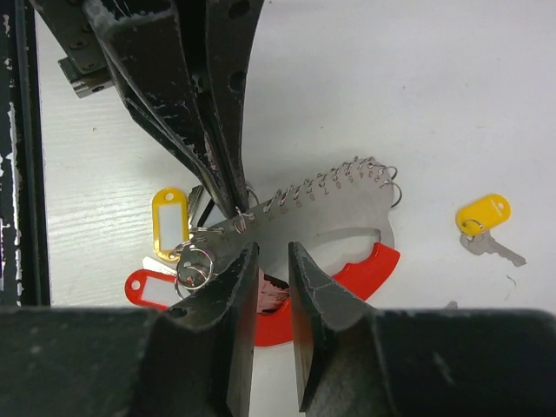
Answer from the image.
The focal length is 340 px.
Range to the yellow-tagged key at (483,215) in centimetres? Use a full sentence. The photo places the yellow-tagged key at (483,215) at a depth of 25.0 cm.
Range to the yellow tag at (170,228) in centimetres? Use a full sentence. The photo places the yellow tag at (170,228) at a depth of 21.9 cm.
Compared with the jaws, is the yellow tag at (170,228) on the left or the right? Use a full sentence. In the photo, the yellow tag at (170,228) is found to the left of the gripper.
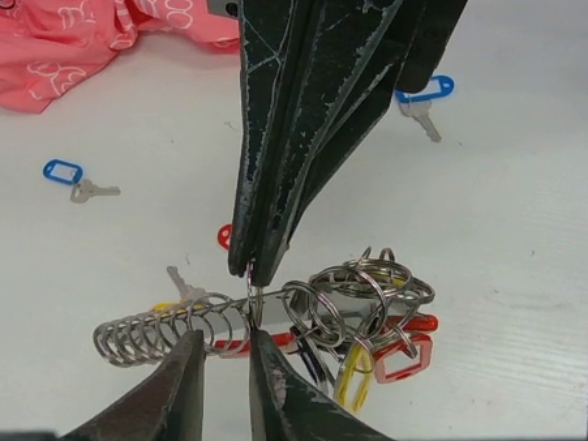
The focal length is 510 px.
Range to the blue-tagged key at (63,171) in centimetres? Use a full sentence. The photo places the blue-tagged key at (63,171) at a depth of 50.9 cm.
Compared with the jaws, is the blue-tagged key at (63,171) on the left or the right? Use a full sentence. In the photo, the blue-tagged key at (63,171) is found to the left of the gripper.
